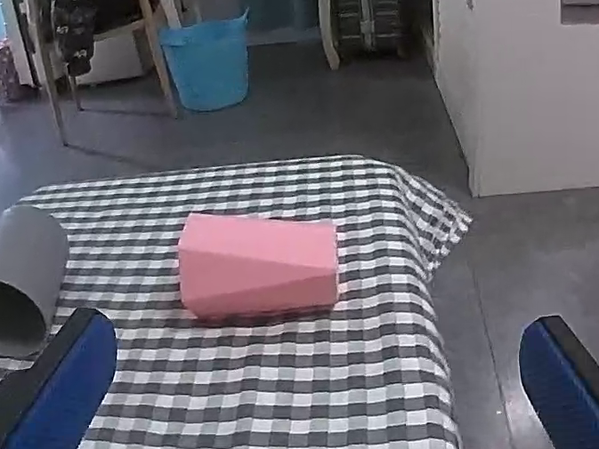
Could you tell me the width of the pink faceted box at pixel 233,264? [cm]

6.1 cm

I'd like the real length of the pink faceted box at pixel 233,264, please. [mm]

97 mm

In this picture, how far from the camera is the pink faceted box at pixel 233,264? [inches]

12.9 in

